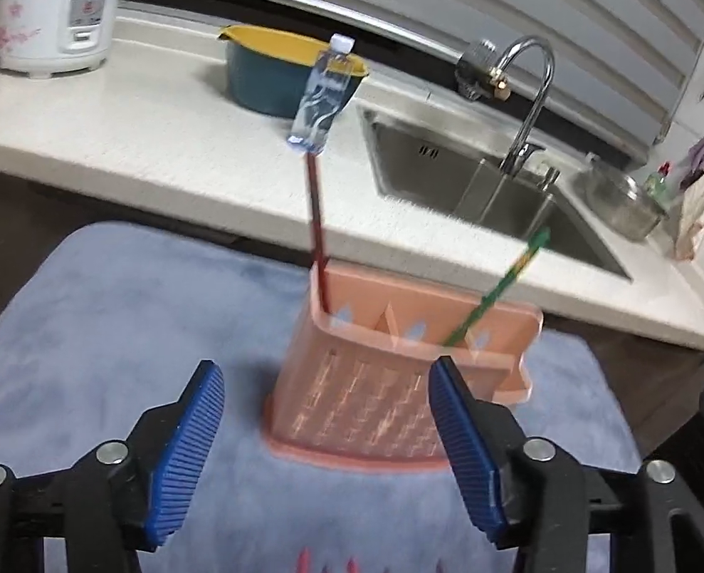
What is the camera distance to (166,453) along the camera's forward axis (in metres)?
0.075

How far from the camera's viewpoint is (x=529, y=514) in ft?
0.217

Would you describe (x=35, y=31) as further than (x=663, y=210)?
No

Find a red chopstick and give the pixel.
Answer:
(316, 209)

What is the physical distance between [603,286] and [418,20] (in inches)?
27.77

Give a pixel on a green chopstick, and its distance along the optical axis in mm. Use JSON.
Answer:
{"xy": [500, 288], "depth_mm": 311}

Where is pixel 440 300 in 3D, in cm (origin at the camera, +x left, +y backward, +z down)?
(-6.4, -31.4, 1.0)

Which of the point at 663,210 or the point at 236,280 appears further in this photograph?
the point at 663,210

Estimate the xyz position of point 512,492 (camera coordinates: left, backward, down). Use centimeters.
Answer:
(-3.0, -7.1, 3.8)

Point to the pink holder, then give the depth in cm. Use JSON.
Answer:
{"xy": [380, 380], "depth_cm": 27.1}

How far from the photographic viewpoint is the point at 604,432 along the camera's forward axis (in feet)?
1.490

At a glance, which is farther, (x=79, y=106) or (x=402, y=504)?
(x=79, y=106)

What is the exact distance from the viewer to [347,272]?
294 millimetres

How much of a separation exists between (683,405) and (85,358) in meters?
1.276

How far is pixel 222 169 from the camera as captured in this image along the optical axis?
50.8 centimetres

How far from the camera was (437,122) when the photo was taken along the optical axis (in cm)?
99.2

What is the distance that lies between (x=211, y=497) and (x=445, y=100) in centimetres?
100.7

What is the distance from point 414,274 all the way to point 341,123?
39.0cm

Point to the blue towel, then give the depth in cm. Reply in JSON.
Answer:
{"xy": [95, 358], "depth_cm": 31.5}

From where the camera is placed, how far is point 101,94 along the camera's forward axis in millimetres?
554

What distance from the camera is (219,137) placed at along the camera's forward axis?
0.573m
